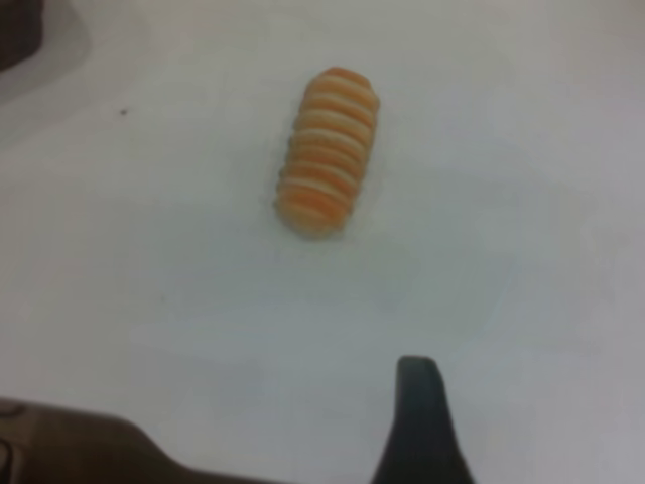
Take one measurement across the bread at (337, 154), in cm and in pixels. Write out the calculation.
Physical size ≈ 6.0 cm
Edges: (291, 142), (366, 163)
Size in the image = √((366 − 291)² + (163 − 142)²) = 78 px
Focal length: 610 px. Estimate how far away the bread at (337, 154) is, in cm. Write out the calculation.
Depth = focal length × physical size / size in the image = 610 × 6.0 / 78 = 46.9 cm
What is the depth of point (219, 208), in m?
0.48
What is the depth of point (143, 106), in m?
0.53
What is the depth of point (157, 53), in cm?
55.2
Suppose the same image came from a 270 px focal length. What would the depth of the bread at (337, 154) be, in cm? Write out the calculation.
Depth = focal length × physical size / size in the image = 270 × 6.0 / 78 = 20.8 cm
